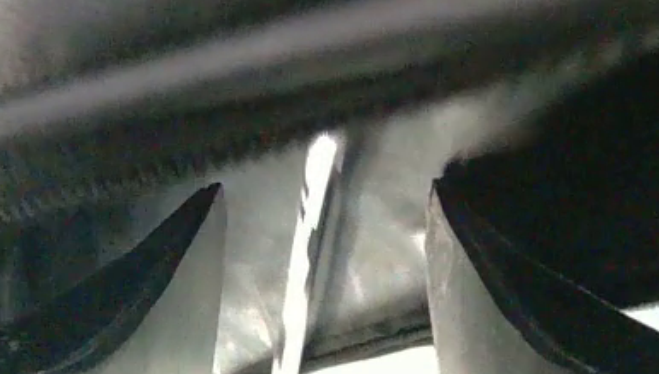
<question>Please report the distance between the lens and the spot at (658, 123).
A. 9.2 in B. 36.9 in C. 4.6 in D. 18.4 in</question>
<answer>C</answer>
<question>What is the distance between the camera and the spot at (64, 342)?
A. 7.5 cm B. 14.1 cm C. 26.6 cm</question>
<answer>A</answer>
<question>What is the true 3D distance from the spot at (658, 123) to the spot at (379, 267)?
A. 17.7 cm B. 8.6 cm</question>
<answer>B</answer>
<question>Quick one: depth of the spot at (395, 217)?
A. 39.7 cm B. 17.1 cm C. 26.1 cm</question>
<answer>B</answer>
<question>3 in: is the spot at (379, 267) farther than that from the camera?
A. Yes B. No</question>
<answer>A</answer>
